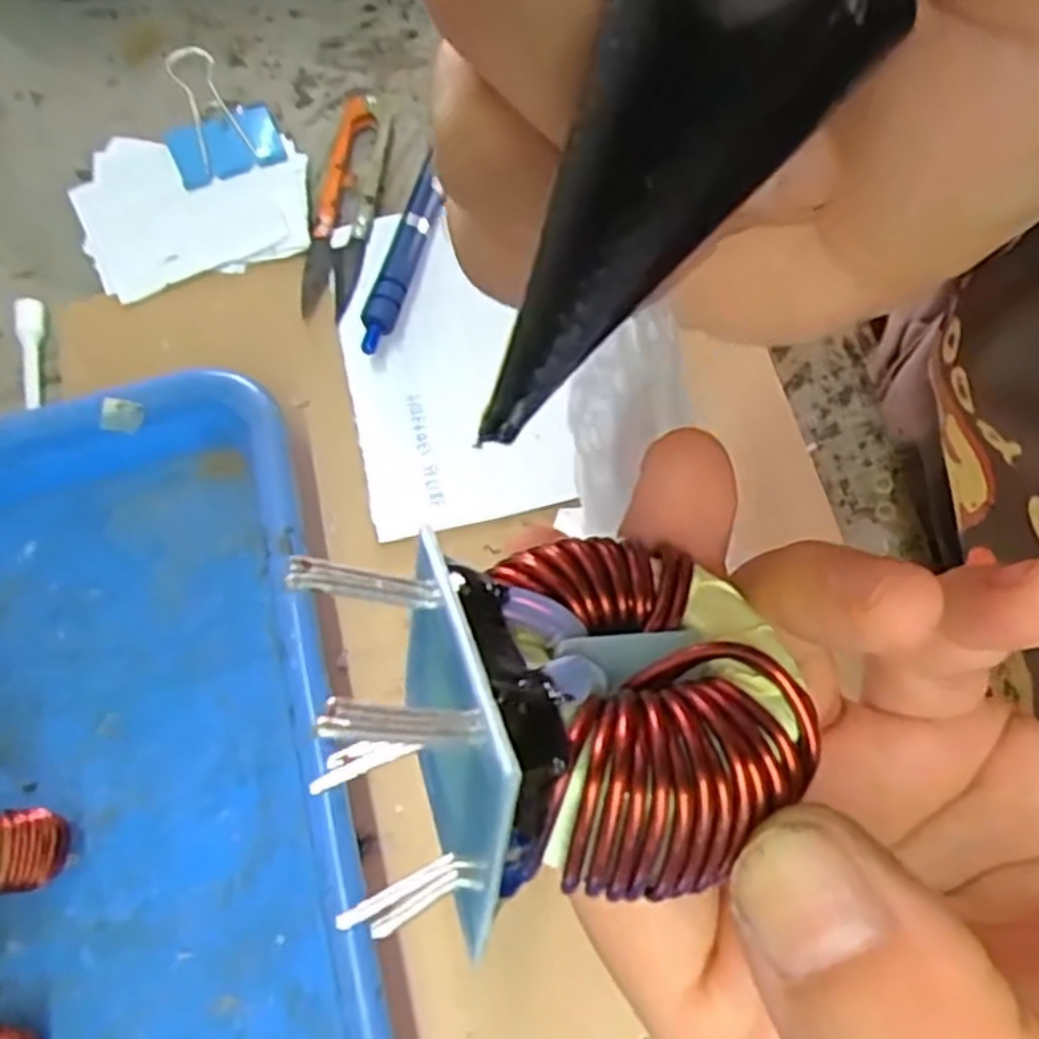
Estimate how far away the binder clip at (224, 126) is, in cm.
33.6
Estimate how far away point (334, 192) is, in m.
0.336
